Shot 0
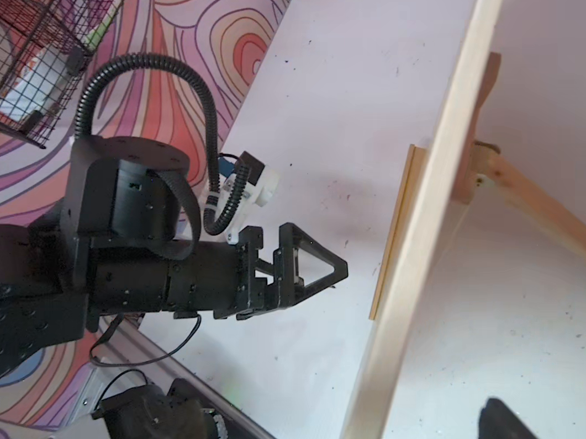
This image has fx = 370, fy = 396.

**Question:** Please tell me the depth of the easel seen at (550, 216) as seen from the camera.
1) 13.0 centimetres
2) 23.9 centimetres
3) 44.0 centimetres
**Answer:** 2

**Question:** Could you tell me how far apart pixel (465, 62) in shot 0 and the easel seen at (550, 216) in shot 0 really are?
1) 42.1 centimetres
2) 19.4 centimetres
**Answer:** 2

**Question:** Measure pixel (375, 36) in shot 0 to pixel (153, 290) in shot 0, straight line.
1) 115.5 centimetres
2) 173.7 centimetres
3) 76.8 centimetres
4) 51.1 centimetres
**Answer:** 4

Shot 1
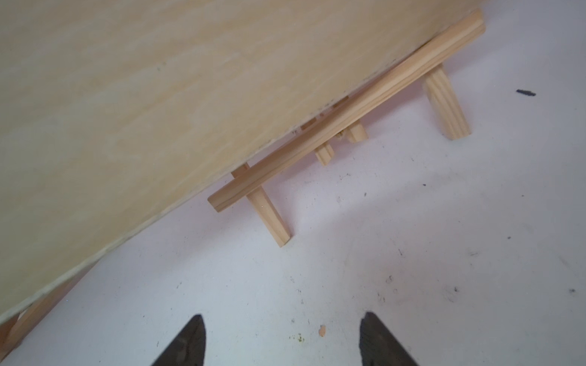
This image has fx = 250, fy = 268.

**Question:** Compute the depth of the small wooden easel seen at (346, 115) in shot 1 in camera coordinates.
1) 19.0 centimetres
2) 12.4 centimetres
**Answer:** 1

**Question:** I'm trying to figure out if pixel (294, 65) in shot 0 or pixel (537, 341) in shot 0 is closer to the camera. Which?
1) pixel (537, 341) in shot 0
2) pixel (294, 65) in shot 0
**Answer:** 1

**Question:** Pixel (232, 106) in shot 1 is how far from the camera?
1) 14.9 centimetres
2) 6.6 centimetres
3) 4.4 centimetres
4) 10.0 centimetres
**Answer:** 1

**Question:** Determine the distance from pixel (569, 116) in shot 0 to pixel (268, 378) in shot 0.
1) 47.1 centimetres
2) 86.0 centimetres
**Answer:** 1

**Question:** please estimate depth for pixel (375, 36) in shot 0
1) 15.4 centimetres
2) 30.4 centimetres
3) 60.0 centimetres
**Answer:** 3

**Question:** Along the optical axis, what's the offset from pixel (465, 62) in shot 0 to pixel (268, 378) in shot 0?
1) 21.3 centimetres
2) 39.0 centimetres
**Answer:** 2

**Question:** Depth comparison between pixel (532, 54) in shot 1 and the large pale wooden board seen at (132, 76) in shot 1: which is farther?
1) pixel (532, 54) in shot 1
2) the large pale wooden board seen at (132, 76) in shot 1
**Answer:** 1

